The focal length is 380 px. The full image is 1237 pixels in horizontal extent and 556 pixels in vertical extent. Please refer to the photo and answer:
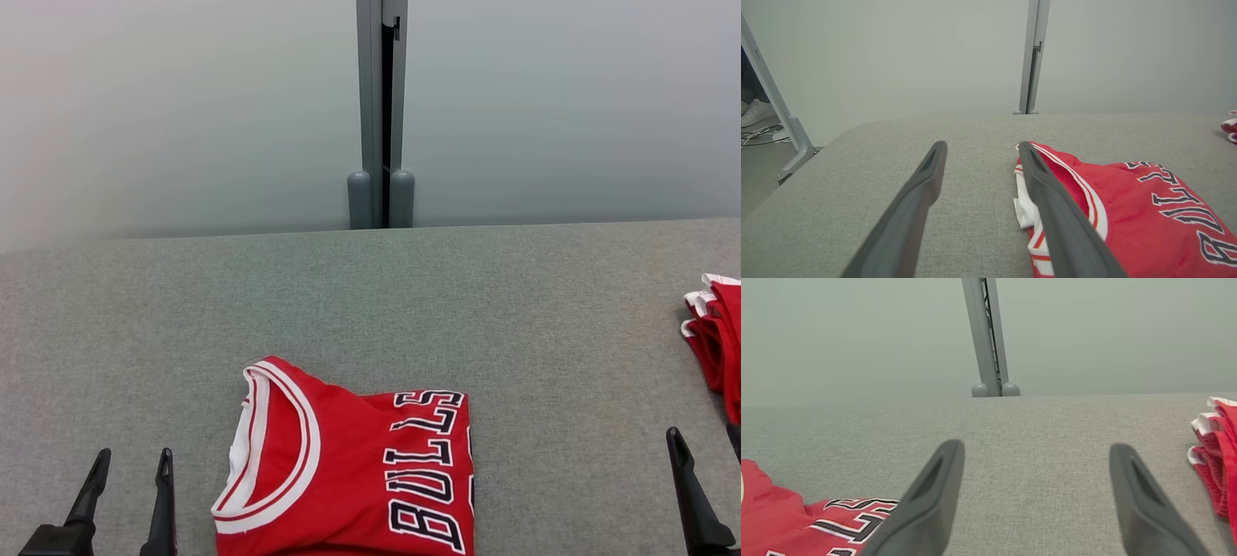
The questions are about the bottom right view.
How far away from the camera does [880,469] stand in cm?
39.8

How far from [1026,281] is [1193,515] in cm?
56.5

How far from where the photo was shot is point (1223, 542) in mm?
248

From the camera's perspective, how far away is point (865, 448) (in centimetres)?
44.6

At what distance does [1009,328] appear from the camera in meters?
0.774

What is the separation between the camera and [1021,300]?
0.738 meters

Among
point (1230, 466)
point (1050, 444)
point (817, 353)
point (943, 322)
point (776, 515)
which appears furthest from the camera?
point (817, 353)

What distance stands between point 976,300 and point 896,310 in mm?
173

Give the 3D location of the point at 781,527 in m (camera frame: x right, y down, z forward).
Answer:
(-0.153, 0.083, 0.294)

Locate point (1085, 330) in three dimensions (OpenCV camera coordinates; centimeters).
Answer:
(19.1, -17.2, 73.1)

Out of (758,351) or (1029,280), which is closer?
(1029,280)

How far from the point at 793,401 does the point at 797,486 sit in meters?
0.699

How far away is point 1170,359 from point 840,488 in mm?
632

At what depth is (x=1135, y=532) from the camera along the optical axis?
8.1 centimetres

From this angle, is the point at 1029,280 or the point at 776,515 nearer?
the point at 776,515

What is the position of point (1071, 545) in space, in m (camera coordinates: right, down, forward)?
(0.061, 0.097, 0.271)

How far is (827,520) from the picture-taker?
290 mm

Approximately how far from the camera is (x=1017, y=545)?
281mm

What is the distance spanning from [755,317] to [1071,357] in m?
0.718

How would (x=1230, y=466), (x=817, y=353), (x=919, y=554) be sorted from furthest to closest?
(x=817, y=353)
(x=1230, y=466)
(x=919, y=554)

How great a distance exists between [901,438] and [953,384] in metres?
0.427

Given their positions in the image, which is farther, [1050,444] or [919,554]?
[1050,444]

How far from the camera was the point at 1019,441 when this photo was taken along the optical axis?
0.408 meters
